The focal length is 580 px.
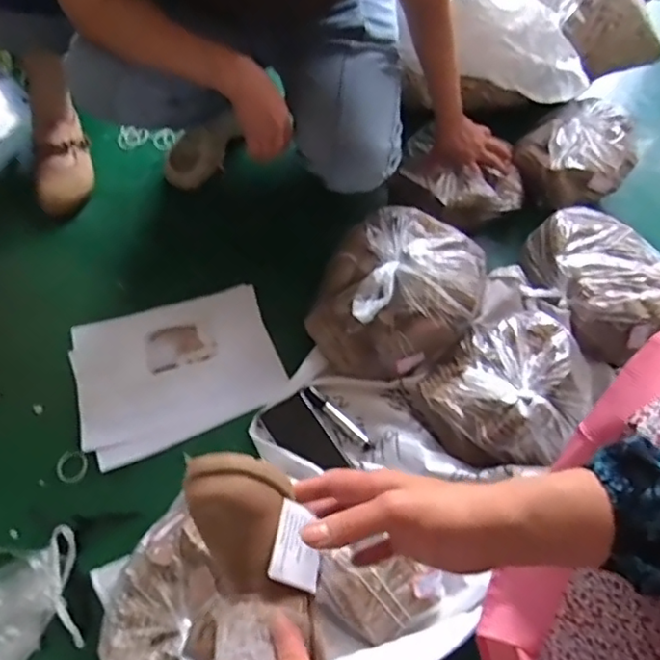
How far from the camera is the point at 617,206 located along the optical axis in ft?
3.879

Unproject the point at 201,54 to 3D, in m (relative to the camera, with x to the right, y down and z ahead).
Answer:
(-0.163, -0.351, 0.737)

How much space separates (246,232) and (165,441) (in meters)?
0.456

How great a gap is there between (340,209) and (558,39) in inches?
18.05

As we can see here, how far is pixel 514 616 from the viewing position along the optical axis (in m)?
0.532

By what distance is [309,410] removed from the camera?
35.25 inches

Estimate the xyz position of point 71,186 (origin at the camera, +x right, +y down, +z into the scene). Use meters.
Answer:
(-0.484, -0.270, 1.101)

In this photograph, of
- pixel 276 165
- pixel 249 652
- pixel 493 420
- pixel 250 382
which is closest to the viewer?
pixel 249 652

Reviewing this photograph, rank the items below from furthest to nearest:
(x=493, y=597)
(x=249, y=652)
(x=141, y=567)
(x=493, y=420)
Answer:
1. (x=493, y=420)
2. (x=141, y=567)
3. (x=493, y=597)
4. (x=249, y=652)

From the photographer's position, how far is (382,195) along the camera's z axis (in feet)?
3.542

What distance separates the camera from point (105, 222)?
116.3cm

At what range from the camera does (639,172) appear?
111.8cm

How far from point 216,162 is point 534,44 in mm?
590

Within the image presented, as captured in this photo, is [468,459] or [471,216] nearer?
[468,459]

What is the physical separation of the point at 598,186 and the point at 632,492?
31.24 inches

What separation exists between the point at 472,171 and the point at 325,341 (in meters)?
0.401

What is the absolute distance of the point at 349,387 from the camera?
909mm

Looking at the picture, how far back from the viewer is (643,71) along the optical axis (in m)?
1.197

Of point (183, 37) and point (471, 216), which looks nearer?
point (183, 37)

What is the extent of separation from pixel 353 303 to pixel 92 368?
434mm

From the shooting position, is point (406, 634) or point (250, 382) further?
point (250, 382)

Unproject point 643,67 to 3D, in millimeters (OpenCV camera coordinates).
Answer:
(655, -548, 1188)

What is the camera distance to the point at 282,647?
377 mm
